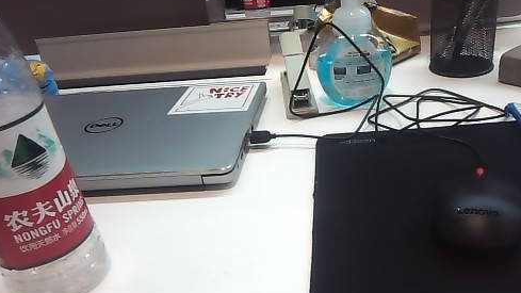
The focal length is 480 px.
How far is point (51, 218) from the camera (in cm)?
29.7
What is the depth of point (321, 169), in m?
0.442
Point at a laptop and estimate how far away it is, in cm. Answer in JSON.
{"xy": [147, 130], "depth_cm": 50.3}
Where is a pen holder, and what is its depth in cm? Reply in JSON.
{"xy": [466, 29], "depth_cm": 59.4}
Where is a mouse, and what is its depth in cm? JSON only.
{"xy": [479, 212], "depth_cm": 31.9}
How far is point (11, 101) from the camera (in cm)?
26.5
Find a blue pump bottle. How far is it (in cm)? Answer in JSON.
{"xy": [352, 61], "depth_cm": 53.9}
